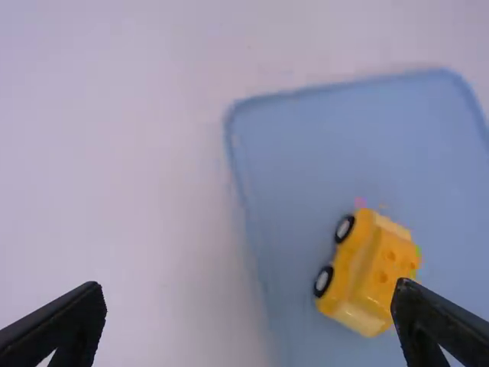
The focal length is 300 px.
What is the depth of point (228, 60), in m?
0.30
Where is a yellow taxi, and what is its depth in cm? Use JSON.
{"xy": [368, 287], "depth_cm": 20.3}
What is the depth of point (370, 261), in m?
0.21
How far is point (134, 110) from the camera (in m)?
0.28
